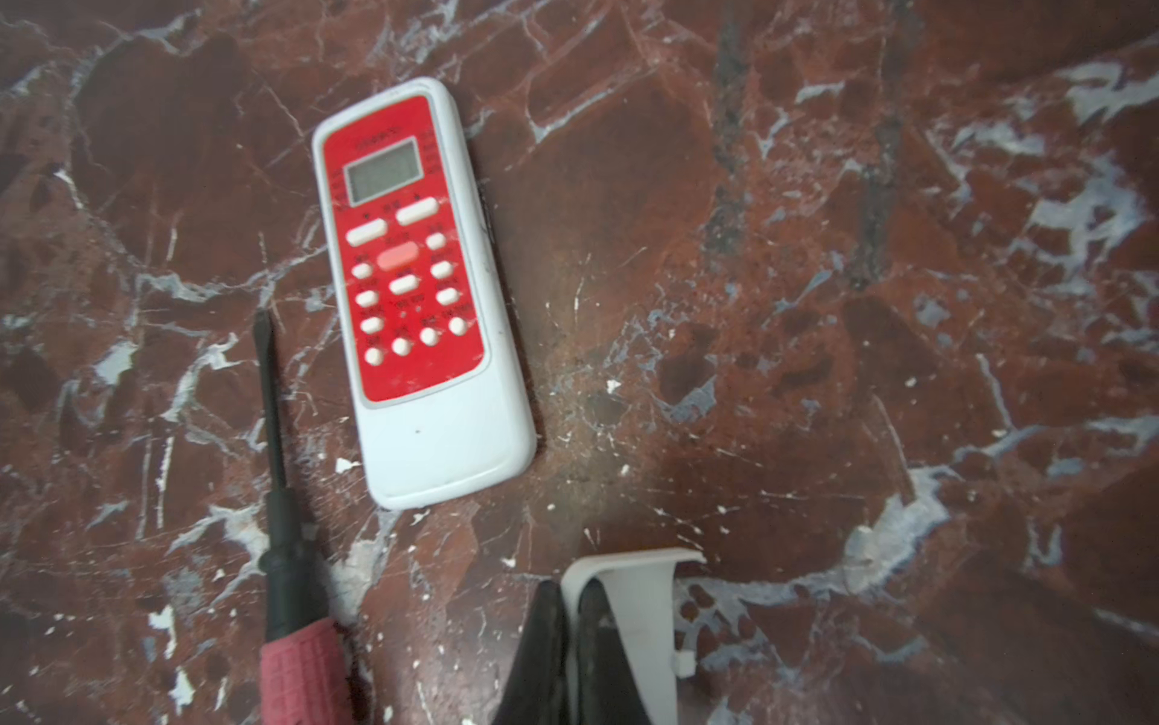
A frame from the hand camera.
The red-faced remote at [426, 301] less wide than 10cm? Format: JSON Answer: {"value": true}
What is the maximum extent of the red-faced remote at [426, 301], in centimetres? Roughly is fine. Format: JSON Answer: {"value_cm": 13}
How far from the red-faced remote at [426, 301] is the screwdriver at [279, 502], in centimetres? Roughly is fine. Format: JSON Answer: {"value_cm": 8}
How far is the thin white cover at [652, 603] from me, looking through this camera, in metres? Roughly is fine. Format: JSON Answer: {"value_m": 0.10}
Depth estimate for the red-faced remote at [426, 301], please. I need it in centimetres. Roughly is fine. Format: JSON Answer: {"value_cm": 13}
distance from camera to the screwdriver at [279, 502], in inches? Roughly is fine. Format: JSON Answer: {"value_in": 5}
